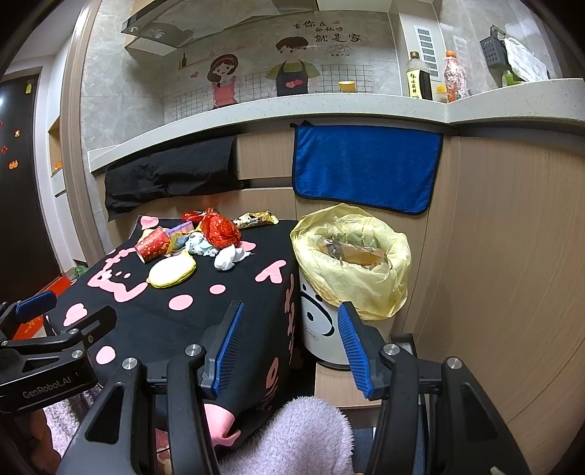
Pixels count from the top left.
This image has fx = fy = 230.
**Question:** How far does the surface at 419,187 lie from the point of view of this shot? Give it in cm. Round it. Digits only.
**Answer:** 49

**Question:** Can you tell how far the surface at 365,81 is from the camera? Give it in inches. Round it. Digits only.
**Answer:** 32

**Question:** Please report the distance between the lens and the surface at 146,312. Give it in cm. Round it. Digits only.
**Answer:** 31

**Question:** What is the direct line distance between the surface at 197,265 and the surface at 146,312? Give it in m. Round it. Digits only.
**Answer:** 0.15

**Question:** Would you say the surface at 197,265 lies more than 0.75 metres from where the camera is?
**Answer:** No

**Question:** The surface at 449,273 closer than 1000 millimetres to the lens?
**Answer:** Yes

